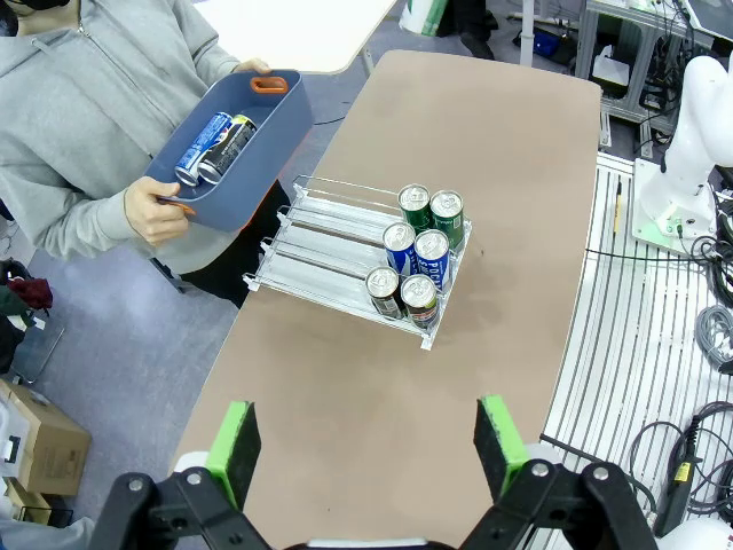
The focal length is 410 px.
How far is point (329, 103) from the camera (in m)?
2.338
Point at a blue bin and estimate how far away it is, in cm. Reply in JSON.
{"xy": [278, 108], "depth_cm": 56.7}
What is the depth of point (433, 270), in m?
0.623
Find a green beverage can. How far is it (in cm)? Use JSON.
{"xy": [414, 197], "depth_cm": 64.5}
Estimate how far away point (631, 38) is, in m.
1.672
